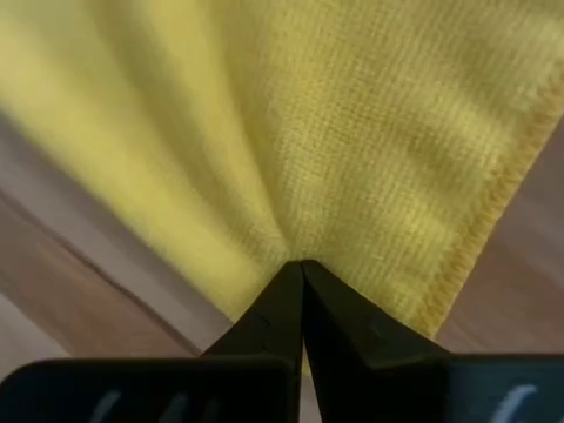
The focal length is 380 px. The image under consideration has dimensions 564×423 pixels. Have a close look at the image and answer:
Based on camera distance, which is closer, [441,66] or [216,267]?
[441,66]

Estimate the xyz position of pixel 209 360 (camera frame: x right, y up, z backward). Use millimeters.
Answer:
(-7, -14, -35)

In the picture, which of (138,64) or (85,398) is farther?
(138,64)

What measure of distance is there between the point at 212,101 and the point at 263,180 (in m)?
0.03

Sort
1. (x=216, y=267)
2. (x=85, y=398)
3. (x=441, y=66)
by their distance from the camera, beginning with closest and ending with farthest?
(x=85, y=398)
(x=441, y=66)
(x=216, y=267)

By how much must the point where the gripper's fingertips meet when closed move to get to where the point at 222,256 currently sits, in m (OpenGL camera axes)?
(-0.024, 0.005, -0.003)

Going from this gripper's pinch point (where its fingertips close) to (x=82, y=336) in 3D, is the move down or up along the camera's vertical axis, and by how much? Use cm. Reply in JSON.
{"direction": "down", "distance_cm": 2.7}

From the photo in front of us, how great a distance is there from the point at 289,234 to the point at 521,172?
5.8 centimetres

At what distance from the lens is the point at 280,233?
0.11 meters

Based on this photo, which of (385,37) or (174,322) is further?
(174,322)

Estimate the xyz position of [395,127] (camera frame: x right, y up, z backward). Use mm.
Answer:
(27, 20, -93)

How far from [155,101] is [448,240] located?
8.7 centimetres

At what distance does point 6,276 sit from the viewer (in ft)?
0.44

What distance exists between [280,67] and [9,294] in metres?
0.13

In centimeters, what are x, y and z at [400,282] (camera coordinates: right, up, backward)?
(3.0, -1.8, -9.9)

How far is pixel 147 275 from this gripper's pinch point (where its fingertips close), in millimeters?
51

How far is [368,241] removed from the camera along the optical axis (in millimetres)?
99

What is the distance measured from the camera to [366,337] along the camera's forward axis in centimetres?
6.4

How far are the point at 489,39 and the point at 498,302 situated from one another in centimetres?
6.3

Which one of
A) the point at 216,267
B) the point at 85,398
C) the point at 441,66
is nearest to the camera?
the point at 85,398

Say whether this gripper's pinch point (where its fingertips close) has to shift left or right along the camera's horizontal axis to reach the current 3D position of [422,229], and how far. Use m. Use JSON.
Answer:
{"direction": "right", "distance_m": 0.028}

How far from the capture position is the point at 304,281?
0.301 feet

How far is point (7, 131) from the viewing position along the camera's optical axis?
0.389 ft

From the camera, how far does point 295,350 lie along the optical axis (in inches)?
2.40

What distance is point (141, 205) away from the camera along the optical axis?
0.377ft

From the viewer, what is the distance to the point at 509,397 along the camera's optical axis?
0.04 meters

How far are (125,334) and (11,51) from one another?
98 millimetres
